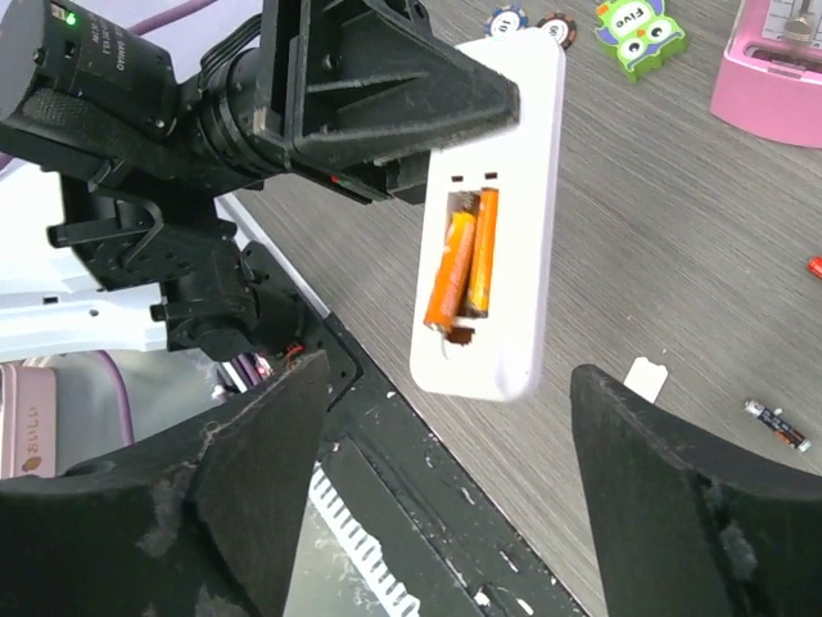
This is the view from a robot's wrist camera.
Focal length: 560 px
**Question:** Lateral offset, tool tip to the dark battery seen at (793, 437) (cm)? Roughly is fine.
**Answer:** 21 cm to the right or so.

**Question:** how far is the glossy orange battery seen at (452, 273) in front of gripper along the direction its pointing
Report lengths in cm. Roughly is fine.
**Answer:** Around 5 cm to go.

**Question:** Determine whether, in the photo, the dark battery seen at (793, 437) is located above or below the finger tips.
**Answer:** In the photo, the dark battery seen at (793, 437) is below the finger tips.

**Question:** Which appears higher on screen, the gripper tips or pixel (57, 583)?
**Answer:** The gripper tips are higher in the image.

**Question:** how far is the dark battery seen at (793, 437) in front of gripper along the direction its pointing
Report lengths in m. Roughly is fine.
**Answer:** Close to 0.08 m.

